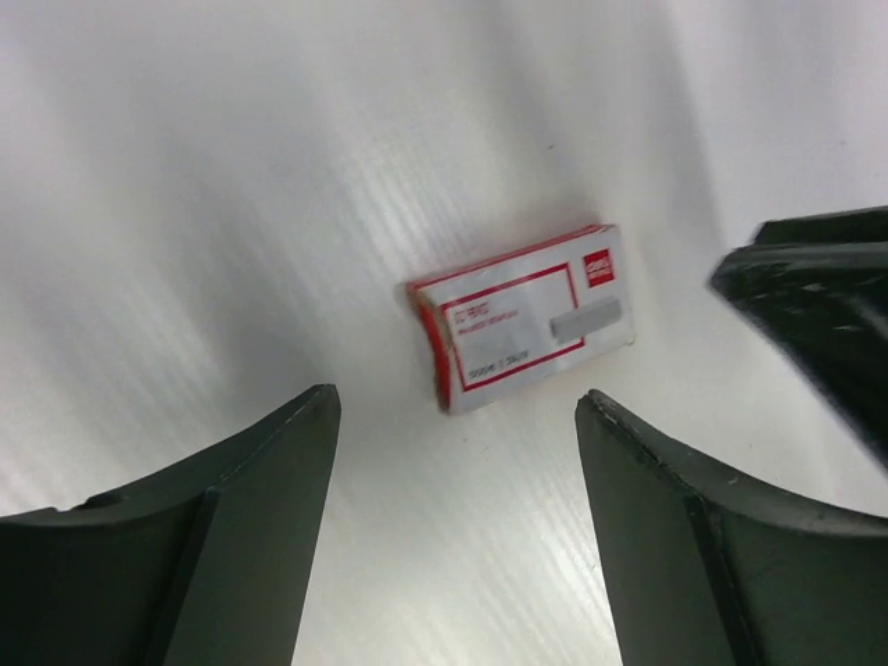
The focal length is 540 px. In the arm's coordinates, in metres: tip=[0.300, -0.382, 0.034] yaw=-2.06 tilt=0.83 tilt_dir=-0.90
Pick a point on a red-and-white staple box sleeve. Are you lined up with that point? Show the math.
Red-and-white staple box sleeve: at (514, 318)
Spot straight below the gripper: (441, 395)
Gap right in the picture ≈ 0.021 m
Gap up in the picture ≈ 0.022 m
Picture right, in the arm's axes = (cos(yaw), sin(yaw)) = (cos(-2.06), sin(-2.06)) = (-0.470, -0.883)
Picture up, in the arm's axes = (-sin(yaw), cos(yaw)) = (0.883, -0.470)
Move = gap right * picture right + gap up * picture up = 0.021 * (-0.470, -0.883) + 0.022 * (0.883, -0.470) = (0.010, -0.029) m
Goal = tip + move = (0.300, -0.382) + (0.010, -0.029) = (0.310, -0.411) m
Length of the move = sqrt(0.010^2 + (-0.029)^2) = 0.031 m
Lined up (within 0.02 m)? 0.031 >= 0.02, so no
